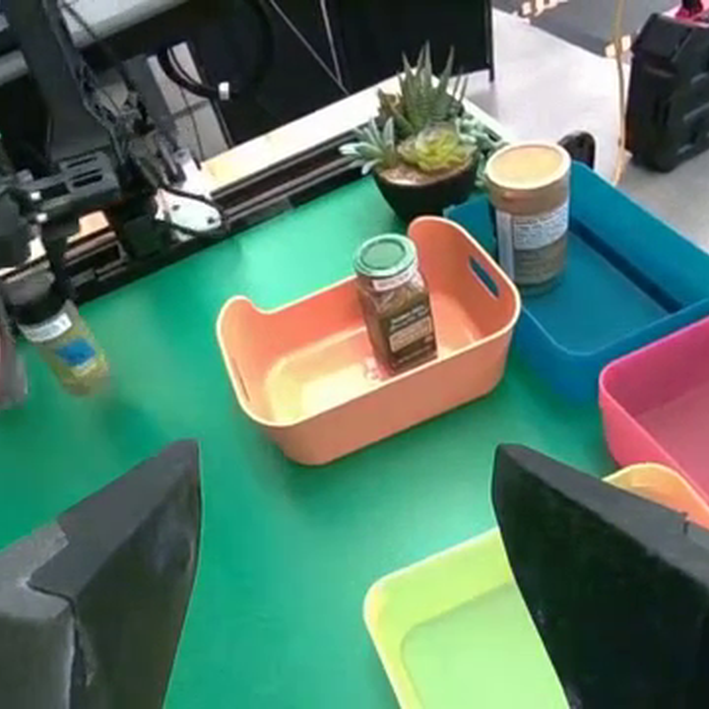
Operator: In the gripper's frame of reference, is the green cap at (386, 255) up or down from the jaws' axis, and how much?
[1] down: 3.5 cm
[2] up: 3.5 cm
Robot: 1
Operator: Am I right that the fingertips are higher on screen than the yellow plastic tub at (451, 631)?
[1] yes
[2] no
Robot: 1
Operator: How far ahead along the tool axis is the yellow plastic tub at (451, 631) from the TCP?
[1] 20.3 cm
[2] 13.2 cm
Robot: 1
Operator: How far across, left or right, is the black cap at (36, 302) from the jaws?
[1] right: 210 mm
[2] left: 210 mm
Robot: 2
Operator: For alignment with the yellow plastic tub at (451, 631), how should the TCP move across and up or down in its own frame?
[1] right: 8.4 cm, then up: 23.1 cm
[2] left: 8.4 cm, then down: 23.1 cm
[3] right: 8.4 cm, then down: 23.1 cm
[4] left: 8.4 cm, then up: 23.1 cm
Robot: 3
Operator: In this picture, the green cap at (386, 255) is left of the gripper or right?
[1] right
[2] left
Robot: 1
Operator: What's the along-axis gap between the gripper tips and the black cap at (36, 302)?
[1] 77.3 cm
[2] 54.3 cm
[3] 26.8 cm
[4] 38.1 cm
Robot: 4
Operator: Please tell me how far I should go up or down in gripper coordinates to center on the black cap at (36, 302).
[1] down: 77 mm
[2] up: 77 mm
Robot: 1
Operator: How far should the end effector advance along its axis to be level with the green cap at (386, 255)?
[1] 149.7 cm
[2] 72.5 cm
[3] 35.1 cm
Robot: 3
